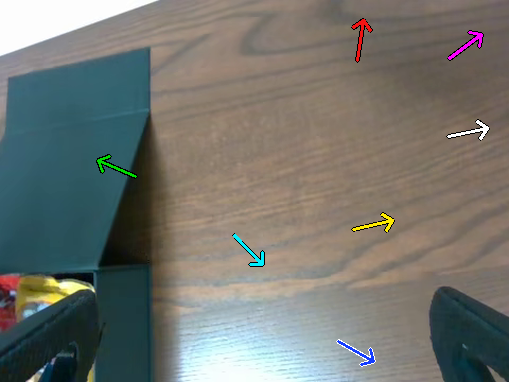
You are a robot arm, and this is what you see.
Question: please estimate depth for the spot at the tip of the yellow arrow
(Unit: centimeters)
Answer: Close to 30 centimeters.

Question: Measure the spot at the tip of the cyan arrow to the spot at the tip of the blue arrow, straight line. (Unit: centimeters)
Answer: About 13 centimeters apart.

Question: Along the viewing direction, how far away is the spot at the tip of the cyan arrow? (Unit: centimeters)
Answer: Somewhere near 33 centimeters.

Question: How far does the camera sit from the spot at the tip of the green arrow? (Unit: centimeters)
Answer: I'd estimate 35 centimeters.

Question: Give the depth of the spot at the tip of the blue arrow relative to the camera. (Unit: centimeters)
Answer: I'd estimate 29 centimeters.

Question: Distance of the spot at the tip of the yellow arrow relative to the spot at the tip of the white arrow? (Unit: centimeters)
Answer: My estimate is 11 centimeters.

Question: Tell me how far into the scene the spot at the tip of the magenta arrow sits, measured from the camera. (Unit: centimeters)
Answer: 30 centimeters, roughly.

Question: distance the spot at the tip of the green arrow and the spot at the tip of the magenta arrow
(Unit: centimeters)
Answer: It comes to 39 centimeters.

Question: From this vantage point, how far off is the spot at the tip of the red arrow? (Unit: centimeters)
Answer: 33 centimeters, roughly.

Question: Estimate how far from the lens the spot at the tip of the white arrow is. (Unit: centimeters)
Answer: Estimated at 29 centimeters.

